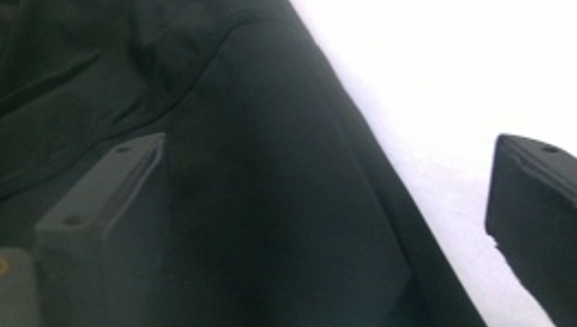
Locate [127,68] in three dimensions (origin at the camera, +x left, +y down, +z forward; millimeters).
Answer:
(69, -40, 199)

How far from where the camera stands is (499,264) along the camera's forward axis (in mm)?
148

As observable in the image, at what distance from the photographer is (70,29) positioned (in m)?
0.21

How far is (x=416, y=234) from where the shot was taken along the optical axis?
14.4 cm

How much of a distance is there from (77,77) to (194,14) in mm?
57

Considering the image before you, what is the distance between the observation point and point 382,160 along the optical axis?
167 mm

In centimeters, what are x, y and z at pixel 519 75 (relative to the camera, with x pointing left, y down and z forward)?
(-9.1, -3.5, 18.4)

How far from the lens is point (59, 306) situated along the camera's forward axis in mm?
66

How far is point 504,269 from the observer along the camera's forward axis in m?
0.15

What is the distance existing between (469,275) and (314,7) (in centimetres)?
13.5

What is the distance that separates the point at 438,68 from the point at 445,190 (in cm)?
5.6

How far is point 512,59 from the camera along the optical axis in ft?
0.62

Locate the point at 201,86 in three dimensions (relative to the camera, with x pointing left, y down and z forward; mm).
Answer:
(35, -31, 187)

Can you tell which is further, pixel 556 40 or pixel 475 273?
pixel 556 40

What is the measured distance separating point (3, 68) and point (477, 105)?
0.20 m

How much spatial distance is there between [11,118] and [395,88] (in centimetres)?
15.4

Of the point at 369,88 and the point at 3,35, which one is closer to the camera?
the point at 369,88

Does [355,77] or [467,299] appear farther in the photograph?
[355,77]

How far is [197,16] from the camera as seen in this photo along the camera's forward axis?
0.20m

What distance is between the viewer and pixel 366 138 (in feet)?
0.56

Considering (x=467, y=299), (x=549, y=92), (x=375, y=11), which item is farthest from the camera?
(x=375, y=11)

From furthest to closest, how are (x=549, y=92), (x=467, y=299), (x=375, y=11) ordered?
(x=375, y=11)
(x=549, y=92)
(x=467, y=299)
